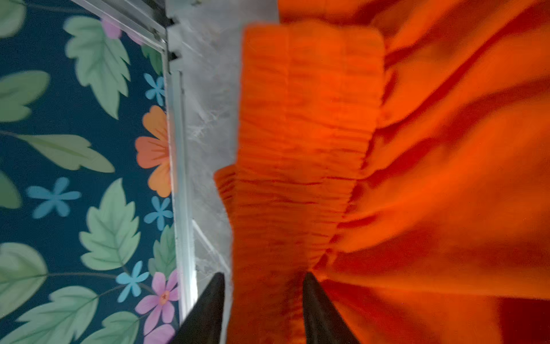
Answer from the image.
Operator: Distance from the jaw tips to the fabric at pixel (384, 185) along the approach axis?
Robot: roughly 1.8 cm
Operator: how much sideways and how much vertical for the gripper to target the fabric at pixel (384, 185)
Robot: right: 5.9 cm, up: 4.2 cm
